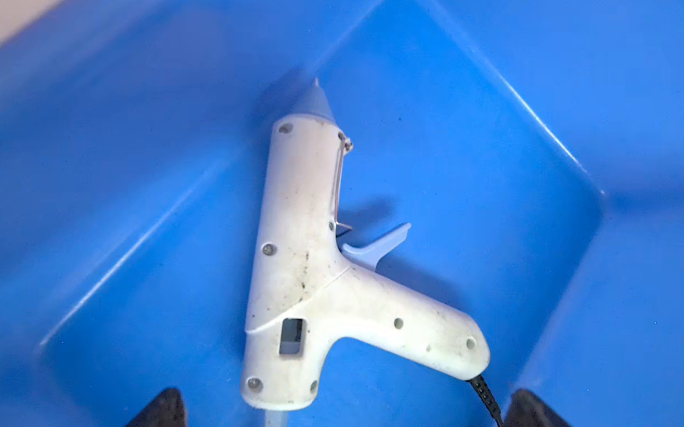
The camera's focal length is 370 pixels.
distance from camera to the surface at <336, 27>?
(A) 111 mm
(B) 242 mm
B
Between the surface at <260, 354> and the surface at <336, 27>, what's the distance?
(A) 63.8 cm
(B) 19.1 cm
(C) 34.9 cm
B
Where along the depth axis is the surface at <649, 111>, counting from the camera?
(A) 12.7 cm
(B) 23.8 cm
B
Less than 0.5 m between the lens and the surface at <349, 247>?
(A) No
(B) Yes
B
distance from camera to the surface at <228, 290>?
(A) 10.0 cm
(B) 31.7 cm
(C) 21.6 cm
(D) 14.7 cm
C
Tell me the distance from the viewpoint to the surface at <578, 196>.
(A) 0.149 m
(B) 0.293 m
B
